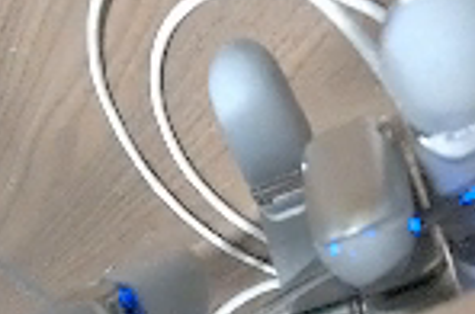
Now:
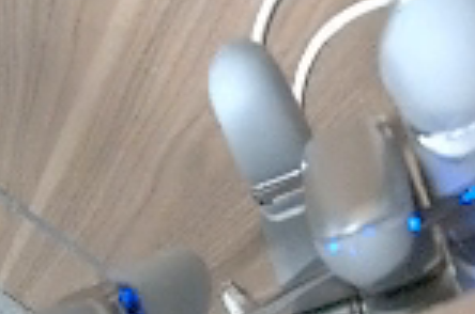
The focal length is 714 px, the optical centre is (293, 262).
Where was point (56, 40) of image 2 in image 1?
out of view
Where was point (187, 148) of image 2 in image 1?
[56, 131]
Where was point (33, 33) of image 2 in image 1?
out of view
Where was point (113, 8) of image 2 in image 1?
out of view
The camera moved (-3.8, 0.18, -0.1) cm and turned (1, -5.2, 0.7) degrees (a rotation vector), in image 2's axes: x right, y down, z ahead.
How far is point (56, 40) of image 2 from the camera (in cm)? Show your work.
Match in image 1: out of view, so can't triangulate
Estimated depth ≈ 41.0 cm
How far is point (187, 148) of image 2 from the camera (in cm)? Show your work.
Match in image 1: (56, 131)
Lens distortion: small, but non-square pixels can throw off triangulation
Estimated depth ≈ 43.3 cm
